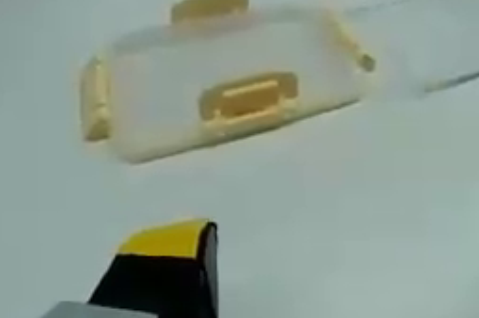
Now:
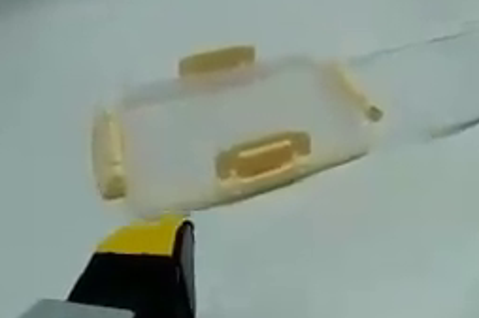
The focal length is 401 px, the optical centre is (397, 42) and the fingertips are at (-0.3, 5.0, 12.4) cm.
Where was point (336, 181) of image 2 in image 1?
[326, 127]
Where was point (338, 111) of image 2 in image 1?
[331, 60]
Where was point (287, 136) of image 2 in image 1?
[273, 76]
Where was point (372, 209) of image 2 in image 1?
[360, 158]
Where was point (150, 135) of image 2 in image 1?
[138, 79]
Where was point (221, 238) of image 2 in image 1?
[207, 182]
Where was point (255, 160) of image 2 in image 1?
[239, 100]
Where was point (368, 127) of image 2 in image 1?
[361, 76]
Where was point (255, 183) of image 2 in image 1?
[239, 125]
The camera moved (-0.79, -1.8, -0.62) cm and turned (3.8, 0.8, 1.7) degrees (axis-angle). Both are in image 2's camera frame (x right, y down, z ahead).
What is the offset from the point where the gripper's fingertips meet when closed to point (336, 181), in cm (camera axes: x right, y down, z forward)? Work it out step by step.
Match in image 1: (326, 127)
Lens distortion: too large to triangulate
Depth ≈ 24.2 cm
Right of the camera ≈ -3.9 cm
Down from the camera ≈ 8.8 cm
Offset = (right, down, depth) − fingertips = (-3.9, 8.8, 24.2) − (-0.3, 5.0, 12.4) = (-3.6, 3.8, 11.8) cm
If I closed now, would that point be between the fingertips? no
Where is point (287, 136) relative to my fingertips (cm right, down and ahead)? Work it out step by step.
Match in image 1: (273, 76)
Lens distortion: too large to triangulate
Depth ≈ 22.0 cm
Right of the camera ≈ -6.3 cm
Down from the camera ≈ 5.4 cm
Offset = (right, down, depth) − fingertips = (-6.3, 5.4, 22.0) − (-0.3, 5.0, 12.4) = (-6.0, 0.4, 9.6) cm
If I closed now, would that point be between the fingertips? no
